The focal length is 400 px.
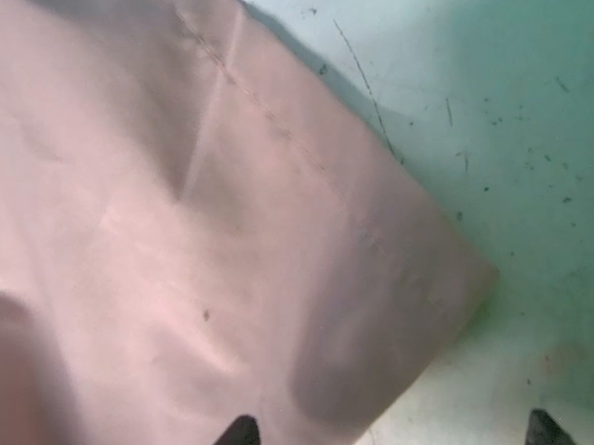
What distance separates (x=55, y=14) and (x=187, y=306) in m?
0.096

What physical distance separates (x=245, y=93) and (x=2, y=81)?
8.1 centimetres

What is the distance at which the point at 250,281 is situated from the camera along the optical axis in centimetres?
12.8

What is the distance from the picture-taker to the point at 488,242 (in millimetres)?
103

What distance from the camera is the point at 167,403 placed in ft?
0.462

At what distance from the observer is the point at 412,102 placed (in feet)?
0.362

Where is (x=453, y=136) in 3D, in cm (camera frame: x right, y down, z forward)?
(4.5, -2.3, 10.6)

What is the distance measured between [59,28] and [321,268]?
0.358 ft

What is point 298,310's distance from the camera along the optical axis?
0.124 m

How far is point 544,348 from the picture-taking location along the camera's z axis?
0.096 m

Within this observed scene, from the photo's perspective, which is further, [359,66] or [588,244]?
[359,66]

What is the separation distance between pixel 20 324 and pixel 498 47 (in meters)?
0.176

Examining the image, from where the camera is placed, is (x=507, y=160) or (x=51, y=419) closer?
(x=507, y=160)

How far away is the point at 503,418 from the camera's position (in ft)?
0.332

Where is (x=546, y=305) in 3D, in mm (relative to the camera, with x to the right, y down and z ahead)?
(67, 21, 96)

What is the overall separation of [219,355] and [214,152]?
0.191 feet

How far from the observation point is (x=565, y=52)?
0.305 ft

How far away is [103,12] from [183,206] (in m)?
0.064

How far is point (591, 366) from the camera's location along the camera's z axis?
92mm

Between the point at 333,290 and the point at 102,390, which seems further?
the point at 102,390

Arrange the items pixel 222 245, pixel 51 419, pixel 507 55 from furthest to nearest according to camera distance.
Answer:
pixel 51 419 > pixel 222 245 > pixel 507 55

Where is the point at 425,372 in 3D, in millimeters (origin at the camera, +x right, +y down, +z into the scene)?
(37, 40, 110)

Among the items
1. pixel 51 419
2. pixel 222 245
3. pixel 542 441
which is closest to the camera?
pixel 542 441
